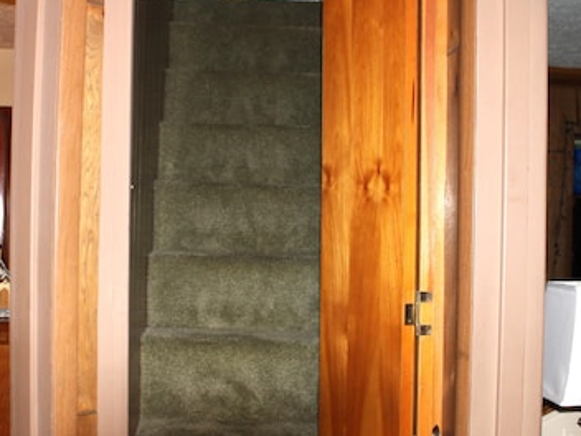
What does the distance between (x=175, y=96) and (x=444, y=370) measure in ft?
6.61

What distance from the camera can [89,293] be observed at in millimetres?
1551

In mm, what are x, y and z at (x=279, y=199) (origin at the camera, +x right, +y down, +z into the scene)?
(-43, -75, 2833)

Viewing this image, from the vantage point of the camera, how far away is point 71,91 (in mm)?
1511

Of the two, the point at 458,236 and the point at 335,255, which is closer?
the point at 458,236

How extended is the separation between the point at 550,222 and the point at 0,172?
330cm

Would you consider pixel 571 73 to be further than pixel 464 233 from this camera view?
Yes

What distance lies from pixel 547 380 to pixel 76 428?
44.8 inches

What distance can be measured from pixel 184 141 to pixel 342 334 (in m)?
1.42

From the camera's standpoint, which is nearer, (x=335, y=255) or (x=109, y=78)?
(x=109, y=78)

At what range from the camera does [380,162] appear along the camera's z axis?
5.39ft

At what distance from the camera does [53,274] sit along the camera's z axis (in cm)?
149

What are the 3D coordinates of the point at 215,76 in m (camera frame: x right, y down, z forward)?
(-0.33, -0.62, 3.16)

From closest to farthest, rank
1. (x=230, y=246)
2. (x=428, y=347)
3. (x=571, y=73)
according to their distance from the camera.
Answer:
(x=428, y=347) < (x=230, y=246) < (x=571, y=73)

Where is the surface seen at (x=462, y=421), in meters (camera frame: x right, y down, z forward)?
(0.36, 0.42, 1.46)

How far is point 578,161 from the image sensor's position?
4.50 metres

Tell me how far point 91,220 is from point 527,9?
1015 millimetres

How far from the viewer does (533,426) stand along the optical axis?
1.45 m

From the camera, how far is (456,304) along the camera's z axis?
1.50 metres

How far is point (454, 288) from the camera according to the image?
4.96 feet

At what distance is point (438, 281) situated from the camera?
143 centimetres

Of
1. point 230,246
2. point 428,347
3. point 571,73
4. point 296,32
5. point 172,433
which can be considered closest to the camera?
point 428,347

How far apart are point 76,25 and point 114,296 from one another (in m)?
0.59
